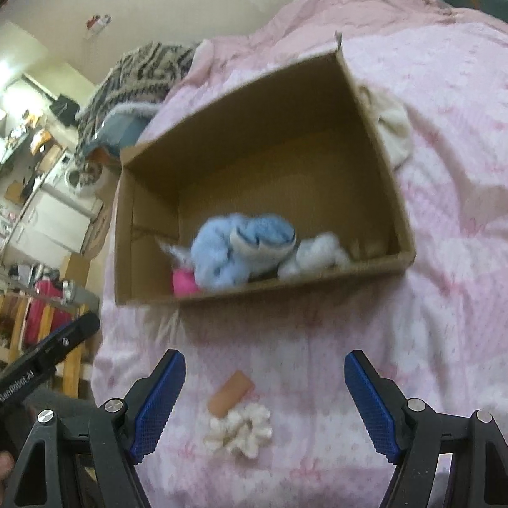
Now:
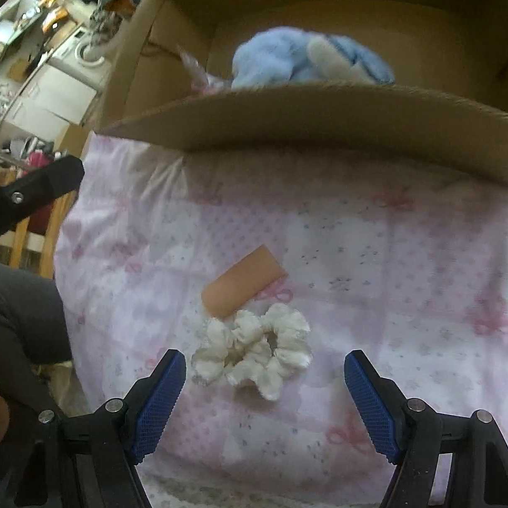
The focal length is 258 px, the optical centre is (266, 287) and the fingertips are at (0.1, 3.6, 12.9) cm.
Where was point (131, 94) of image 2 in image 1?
[133, 274]
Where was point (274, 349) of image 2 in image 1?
[251, 429]
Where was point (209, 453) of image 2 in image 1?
[224, 500]
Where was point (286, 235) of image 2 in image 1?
[251, 360]
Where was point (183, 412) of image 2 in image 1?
[205, 477]
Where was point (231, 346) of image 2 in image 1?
[225, 431]
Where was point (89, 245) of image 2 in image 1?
[121, 377]
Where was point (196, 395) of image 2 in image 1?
[211, 465]
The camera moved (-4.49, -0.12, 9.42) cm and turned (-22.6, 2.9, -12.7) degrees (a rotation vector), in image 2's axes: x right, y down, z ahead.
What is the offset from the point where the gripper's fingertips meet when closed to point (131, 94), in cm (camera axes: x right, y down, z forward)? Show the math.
Same point in image 1: (133, 274)
Lens distortion: too large to triangulate
Depth by eye ≈ 13.9 cm
Right of the camera ≈ -10.7 cm
Down from the camera ≈ -15.2 cm
Offset = (right, down, depth) − fingertips = (-10.7, -15.2, 13.9) − (0.1, 3.6, 12.9) = (-10.8, -18.8, 1.0) cm
Between the fingers? no
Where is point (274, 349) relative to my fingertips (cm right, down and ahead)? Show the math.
Same point in image 1: (251, 429)
Lens distortion: too large to triangulate
Depth by eye ≈ 13.0 cm
Right of the camera = (x − centre x) × depth / focal length = (274 − 266) × 13.0 / 258 = 0.4 cm
Down from the camera = (y − centre y) × depth / focal length = (349 − 287) × 13.0 / 258 = 3.1 cm
Offset = (right, down, depth) − fingertips = (0.4, 3.1, 13.0) − (0.1, 3.6, 12.9) = (0.3, -0.5, 0.1) cm
Between the fingers? yes
